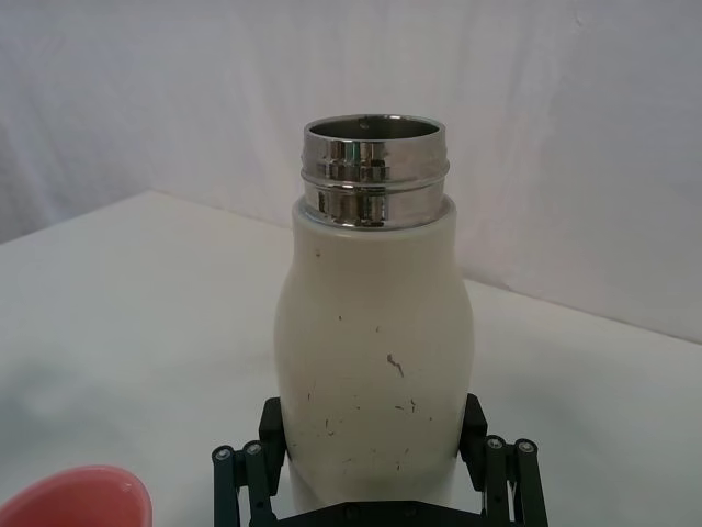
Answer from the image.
Q1. How far away from the viewer does point (542, 467) sit? Tell me briefly.
A1. About 10.9 inches.

Q2. From where this photo was taken, how far away is point (184, 413)? Tell me briefly.
A2. Somewhere near 12.7 inches.

Q3. At what distance from the camera does point (22, 495) appear? Tell me briefly.
A3. It's about 7.1 inches away.

